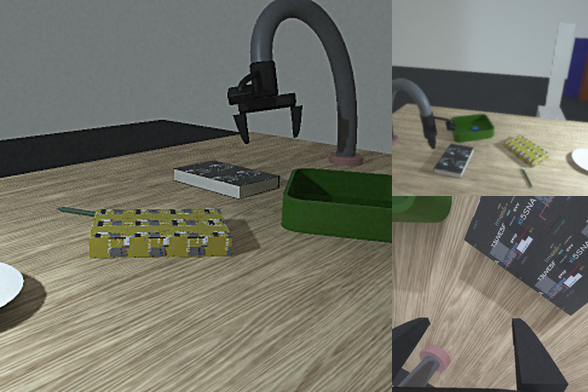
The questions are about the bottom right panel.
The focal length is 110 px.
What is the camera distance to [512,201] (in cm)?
12.0

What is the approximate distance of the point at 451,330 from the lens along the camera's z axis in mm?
286

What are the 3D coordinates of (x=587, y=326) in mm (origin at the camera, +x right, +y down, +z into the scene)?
(176, 58, 167)

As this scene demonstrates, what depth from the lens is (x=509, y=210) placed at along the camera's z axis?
4.91 inches

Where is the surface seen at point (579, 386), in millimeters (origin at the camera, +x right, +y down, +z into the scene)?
(215, 221, 223)

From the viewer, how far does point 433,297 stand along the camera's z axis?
0.852 feet

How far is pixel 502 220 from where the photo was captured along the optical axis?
0.430 feet

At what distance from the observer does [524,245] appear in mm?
132

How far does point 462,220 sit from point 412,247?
0.387ft

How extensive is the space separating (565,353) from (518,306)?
0.147 metres

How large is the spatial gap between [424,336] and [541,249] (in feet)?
1.202

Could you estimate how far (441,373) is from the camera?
390mm

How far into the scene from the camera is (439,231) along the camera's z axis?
195 mm

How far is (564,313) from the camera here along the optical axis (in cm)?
17.3

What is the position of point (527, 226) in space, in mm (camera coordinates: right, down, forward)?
(47, -82, 124)

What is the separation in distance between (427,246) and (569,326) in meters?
0.304
